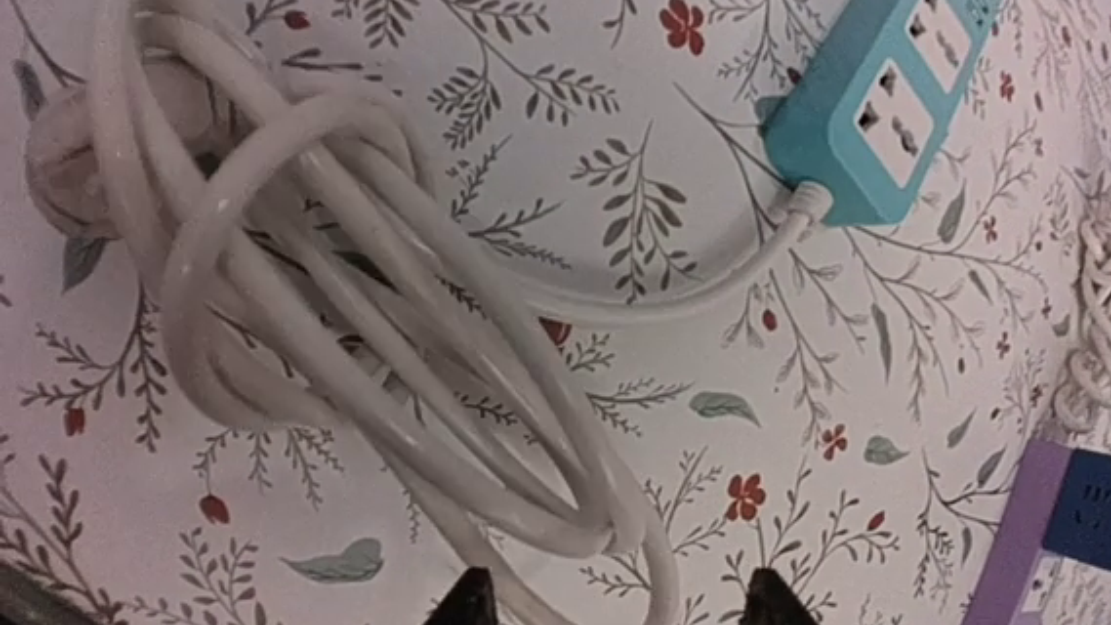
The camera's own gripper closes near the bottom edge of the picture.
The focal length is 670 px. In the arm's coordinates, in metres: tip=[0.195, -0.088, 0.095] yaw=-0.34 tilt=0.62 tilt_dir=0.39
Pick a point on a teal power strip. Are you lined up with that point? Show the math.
Teal power strip: pixel (862, 127)
Where the gripper would land if lowered straight down: (484, 465)
Offset right in the image ~ 0.122 m
Offset up in the image ~ 0.092 m
Image right, in the arm's axes = (cos(yaw), sin(yaw)) = (cos(-0.34), sin(-0.34)) = (0.943, -0.333)
Image up, in the arm's axes = (-sin(yaw), cos(yaw)) = (0.333, 0.943)
Move = offset right * image right + offset up * image up = 0.122 * (0.943, -0.333) + 0.092 * (0.333, 0.943) = (0.146, 0.046) m
Goal = tip + move = (0.195, -0.088) + (0.146, 0.046) = (0.341, -0.042) m
Length of the move = sqrt(0.146**2 + 0.046**2) = 0.153 m
Lined up (within 0.02 m)? 0.153 >= 0.02, so no
